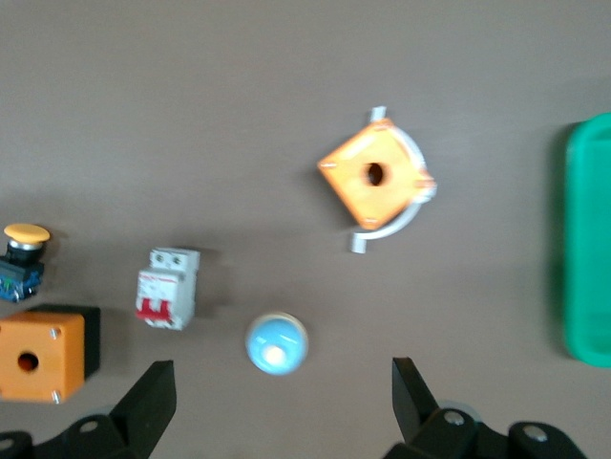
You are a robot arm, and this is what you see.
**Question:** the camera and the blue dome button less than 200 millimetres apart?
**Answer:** no

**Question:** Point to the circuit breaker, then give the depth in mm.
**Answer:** <169, 287>, 349 millimetres

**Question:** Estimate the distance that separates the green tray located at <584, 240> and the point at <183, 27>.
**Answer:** About 490 millimetres.

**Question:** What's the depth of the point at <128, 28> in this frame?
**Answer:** 386 millimetres from the camera.

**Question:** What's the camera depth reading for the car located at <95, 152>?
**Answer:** I can't spot any car.

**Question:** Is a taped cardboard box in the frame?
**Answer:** no

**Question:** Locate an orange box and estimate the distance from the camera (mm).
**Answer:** <374, 175>, 344 millimetres

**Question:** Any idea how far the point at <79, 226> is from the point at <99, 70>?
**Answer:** approx 170 millimetres

